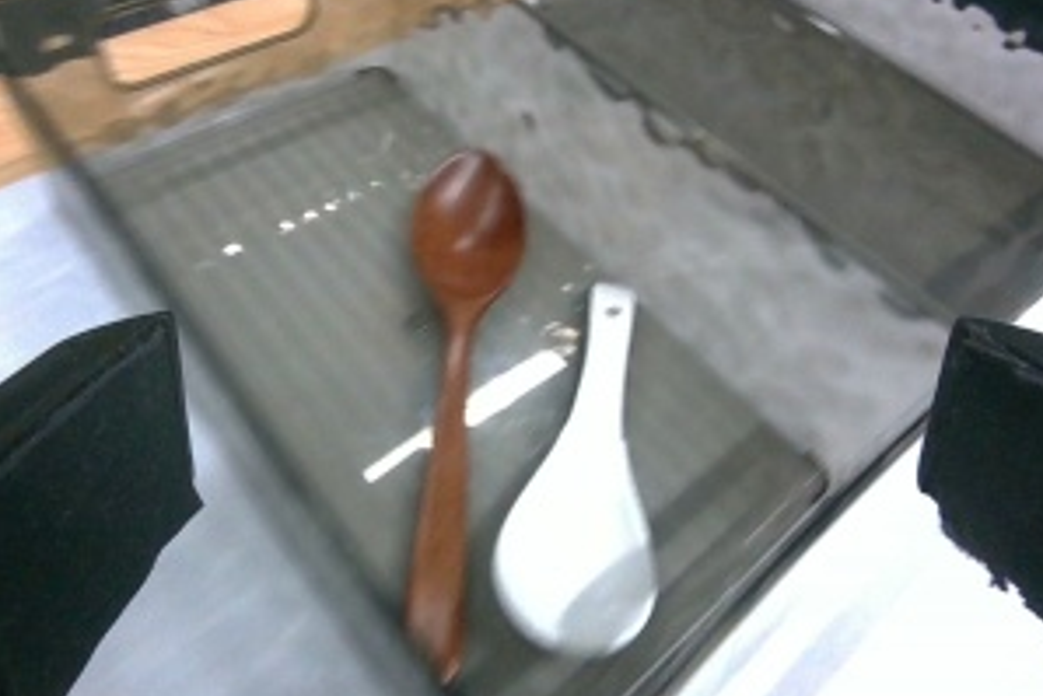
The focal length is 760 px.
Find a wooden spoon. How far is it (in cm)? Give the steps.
Position in the image: (470, 208)
Opposite edges: (461, 666), (470, 152)
Apparent span = √((470 − 461)² + (666 − 152)²) = 514 px
Physical span ≈ 17.0 cm
Distance from the camera = focal length × physical span ÷ apparent span = 760 × 17.0 ÷ 514 = 25.1 cm
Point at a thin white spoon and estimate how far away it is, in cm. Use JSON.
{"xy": [572, 554], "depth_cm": 20.2}
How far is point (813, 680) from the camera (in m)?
0.208
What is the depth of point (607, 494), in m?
0.217
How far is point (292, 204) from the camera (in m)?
0.290
